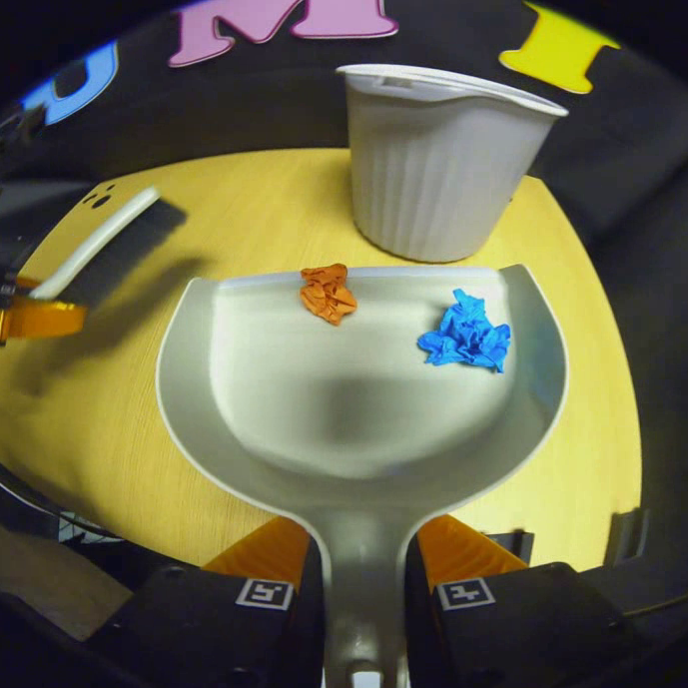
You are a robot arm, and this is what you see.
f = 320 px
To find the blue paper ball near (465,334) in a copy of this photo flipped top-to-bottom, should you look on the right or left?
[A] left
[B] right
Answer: B
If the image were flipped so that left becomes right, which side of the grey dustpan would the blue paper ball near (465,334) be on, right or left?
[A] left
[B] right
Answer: A
